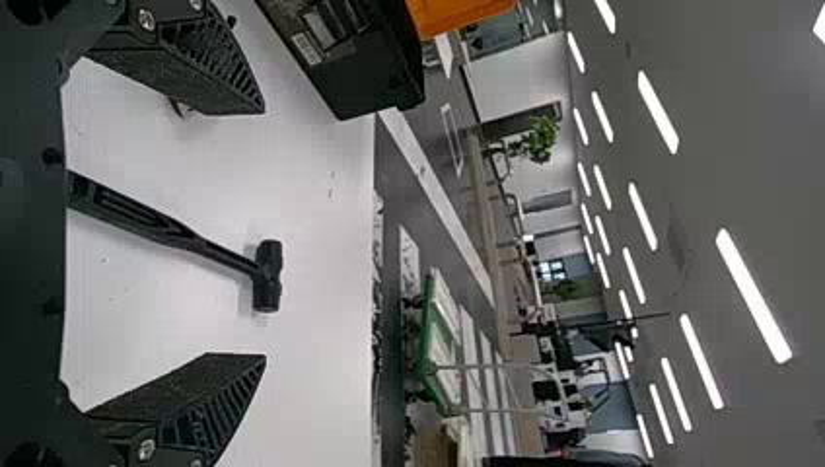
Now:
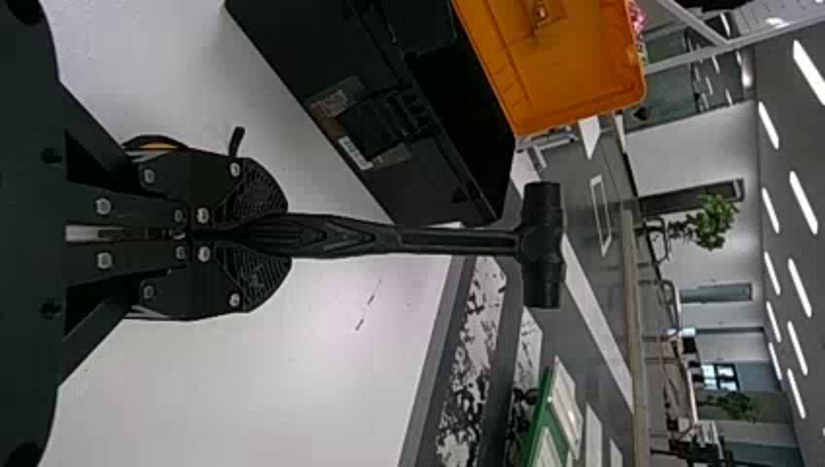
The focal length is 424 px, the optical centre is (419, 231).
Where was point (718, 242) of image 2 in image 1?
[547, 156]
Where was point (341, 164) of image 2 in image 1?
[292, 62]
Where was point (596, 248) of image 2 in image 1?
[452, 171]
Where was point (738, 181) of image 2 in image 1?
[557, 104]
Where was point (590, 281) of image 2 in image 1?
[451, 201]
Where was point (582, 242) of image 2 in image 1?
[442, 167]
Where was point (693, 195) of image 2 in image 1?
[524, 118]
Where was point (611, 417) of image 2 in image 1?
[479, 313]
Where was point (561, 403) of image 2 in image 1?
[442, 303]
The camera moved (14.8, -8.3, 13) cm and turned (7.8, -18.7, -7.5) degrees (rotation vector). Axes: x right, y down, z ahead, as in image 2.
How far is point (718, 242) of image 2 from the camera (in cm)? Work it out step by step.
Match in image 1: (547, 156)
Lens distortion: small
Without the rotation = (547, 156) rotated by (-7.8, 18.7, 7.5) degrees = (725, 237)
Disparity in x = 725 - 718 = 7 px, too small to triangulate
Depth ≈ 754.6 cm
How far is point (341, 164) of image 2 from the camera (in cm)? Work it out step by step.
Match in image 1: (292, 62)
Lens distortion: small
Without the rotation = (292, 62) rotated by (-7.8, 18.7, 7.5) degrees = (454, 125)
Disparity in x = 454 - 341 = 113 px
Pixels from centre = 454 - 419 = 35 px
Depth = (focal length × move right - pixels from centre × move ahead) / disparity = (424 × 14.8 - 35 × 13) / 113 = (6275.2 - 455) / 113 = 5820.2 / 113 = 51.5 cm
